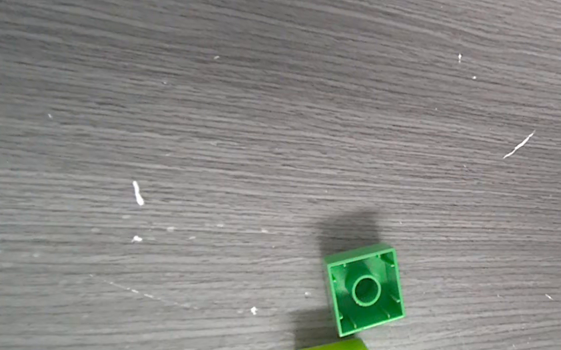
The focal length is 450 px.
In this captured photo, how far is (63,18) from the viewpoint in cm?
21.4

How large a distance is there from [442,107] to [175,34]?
0.412ft

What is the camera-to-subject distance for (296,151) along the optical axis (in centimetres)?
21.8

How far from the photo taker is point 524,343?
0.22 metres

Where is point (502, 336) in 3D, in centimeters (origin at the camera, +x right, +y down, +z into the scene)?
(12.2, 8.5, 22.3)

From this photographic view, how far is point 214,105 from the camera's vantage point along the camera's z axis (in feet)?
0.71

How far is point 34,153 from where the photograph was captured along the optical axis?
0.700ft

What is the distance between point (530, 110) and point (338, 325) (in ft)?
0.50

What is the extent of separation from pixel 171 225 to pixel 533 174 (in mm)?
185

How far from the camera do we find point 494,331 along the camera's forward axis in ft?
0.73

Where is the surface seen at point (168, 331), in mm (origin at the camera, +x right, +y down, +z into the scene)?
(-45, 65, 214)

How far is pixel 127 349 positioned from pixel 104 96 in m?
0.10

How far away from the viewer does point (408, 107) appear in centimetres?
22.1

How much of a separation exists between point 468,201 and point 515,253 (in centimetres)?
4.1

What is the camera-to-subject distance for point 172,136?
216mm

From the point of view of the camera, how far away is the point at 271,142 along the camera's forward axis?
218mm

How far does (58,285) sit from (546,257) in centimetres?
23.5

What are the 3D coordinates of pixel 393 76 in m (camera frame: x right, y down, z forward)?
(0.057, -0.047, 0.221)
